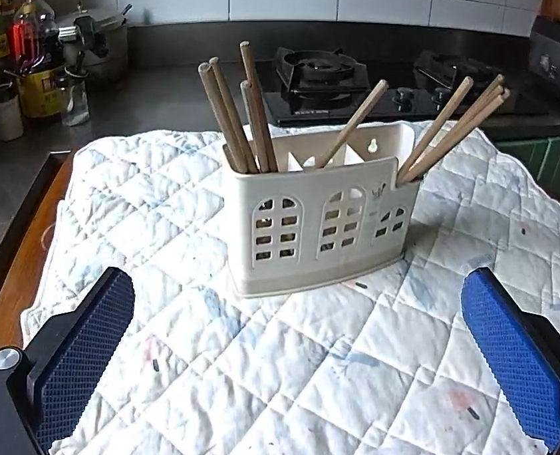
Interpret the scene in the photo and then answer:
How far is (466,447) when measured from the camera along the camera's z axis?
0.274 metres

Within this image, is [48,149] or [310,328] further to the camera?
[48,149]

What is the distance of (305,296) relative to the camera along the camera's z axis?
41.2 cm

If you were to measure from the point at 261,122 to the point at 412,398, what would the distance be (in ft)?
0.839

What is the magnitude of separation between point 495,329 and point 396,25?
1279 millimetres

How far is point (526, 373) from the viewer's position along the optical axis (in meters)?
0.075

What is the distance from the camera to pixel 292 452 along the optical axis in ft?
0.920

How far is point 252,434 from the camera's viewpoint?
0.293 metres

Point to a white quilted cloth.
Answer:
(294, 391)

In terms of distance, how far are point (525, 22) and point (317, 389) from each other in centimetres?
154.4

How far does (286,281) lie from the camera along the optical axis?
1.343 ft

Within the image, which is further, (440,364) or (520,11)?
(520,11)

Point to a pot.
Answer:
(94, 45)

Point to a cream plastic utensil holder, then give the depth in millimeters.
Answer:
(320, 222), 371 millimeters

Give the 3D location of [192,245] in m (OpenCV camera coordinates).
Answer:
(-0.100, 0.023, 0.466)

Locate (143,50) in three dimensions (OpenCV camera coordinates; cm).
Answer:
(-39.7, -49.0, 104.9)

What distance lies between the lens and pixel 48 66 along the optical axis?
701 mm

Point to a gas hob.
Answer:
[394, 96]

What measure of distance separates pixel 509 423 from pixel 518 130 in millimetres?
788

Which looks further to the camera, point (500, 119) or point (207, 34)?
point (207, 34)

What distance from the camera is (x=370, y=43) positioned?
1.165 m
